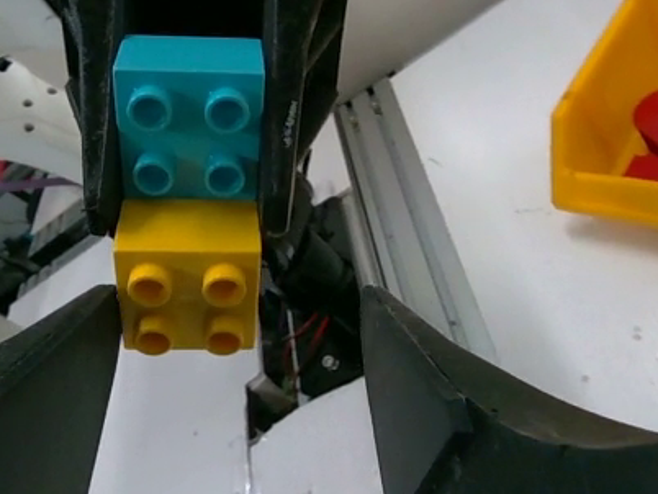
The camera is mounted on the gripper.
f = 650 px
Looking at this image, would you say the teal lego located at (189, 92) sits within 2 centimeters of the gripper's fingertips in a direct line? no
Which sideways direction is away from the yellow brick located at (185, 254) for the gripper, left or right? right
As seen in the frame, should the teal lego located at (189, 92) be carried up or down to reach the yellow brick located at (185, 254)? down
